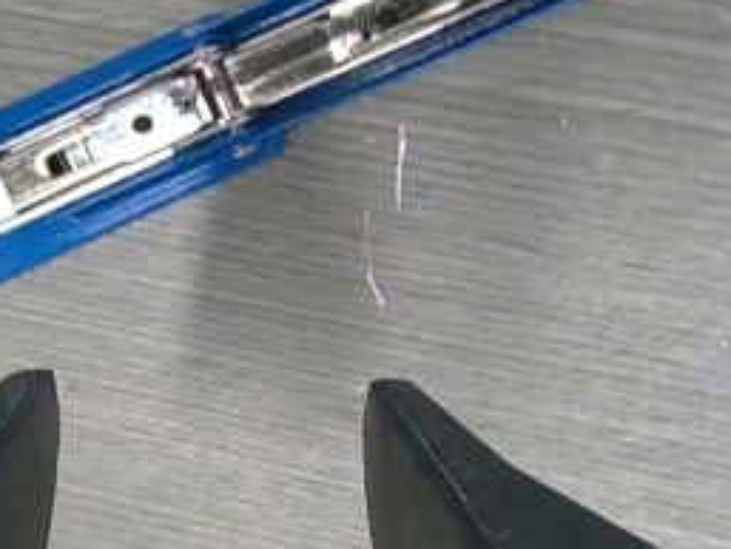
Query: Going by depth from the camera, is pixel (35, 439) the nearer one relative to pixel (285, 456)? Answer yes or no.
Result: yes
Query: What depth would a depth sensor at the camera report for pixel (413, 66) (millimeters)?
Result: ~210 mm
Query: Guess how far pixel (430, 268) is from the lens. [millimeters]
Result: ~239 mm
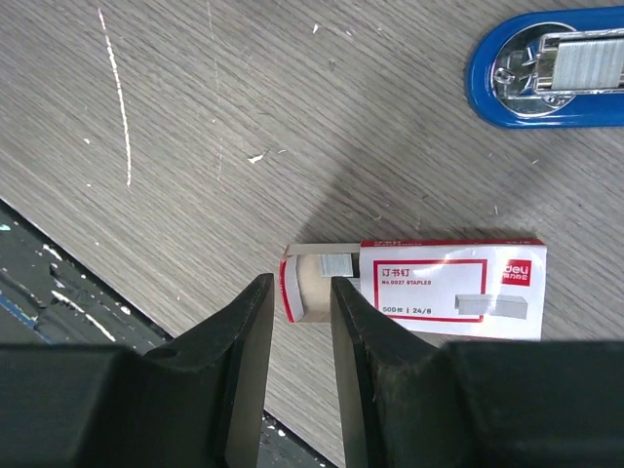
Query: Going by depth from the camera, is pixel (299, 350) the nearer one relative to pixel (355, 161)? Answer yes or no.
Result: no
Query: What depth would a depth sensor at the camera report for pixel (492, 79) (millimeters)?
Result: ~128 mm
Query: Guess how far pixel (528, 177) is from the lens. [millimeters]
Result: ~142 mm
